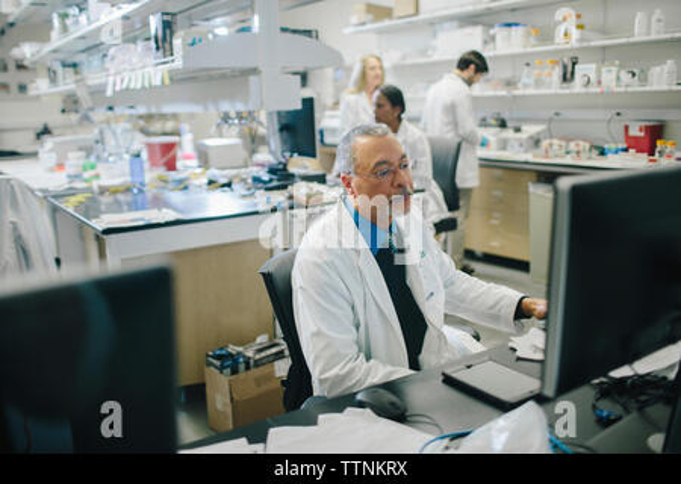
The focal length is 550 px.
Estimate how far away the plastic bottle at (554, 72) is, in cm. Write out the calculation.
Edges: (553, 59), (552, 89)
Actual size ≈ 22.2 cm
Apparent size = √((553 − 552)² + (89 − 59)²) = 30 px
Depth = focal length × actual size ÷ apparent size = 550 × 22.2 ÷ 30 = 407.0 cm
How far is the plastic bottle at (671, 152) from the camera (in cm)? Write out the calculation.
Edges: (671, 140), (670, 162)
Actual size ≈ 14.1 cm
Apparent size = √((671 − 670)² + (162 − 140)²) = 22 px
Depth = focal length × actual size ÷ apparent size = 550 × 14.1 ÷ 22 = 352.5 cm
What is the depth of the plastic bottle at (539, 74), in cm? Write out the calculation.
Edges: (538, 60), (538, 89)
Actual size ≈ 22.4 cm
Apparent size = 89 − 60 = 29 px
Depth = focal length × actual size ÷ apparent size = 550 × 22.4 ÷ 29 = 424.8 cm
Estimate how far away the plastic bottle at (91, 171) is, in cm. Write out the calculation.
Edges: (89, 160), (89, 182)
Actual size ≈ 16.8 cm
Apparent size = 182 − 160 = 22 px
Depth = focal length × actual size ÷ apparent size = 550 × 16.8 ÷ 22 = 420.0 cm
